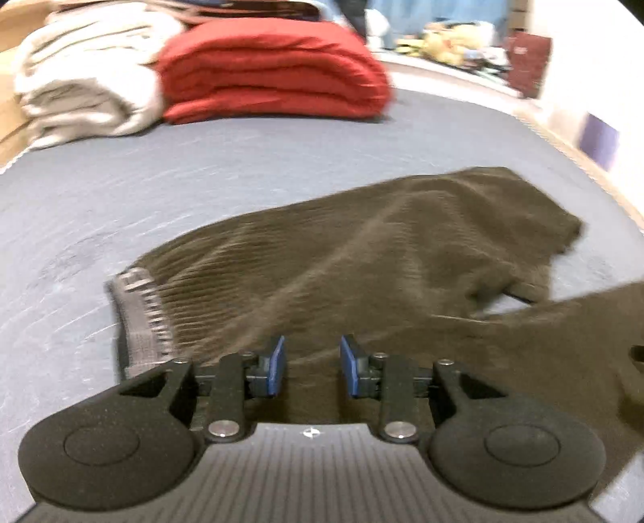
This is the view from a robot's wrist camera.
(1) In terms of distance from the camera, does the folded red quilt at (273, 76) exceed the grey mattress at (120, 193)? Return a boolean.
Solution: true
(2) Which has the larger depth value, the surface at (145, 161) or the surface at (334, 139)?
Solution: the surface at (334, 139)
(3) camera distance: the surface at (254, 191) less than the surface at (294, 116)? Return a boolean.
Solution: true
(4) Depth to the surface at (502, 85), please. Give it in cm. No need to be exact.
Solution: roughly 98cm
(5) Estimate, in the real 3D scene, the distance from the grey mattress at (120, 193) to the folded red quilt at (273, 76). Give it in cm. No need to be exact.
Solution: roughly 42cm
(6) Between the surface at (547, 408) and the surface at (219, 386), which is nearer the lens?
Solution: the surface at (547, 408)
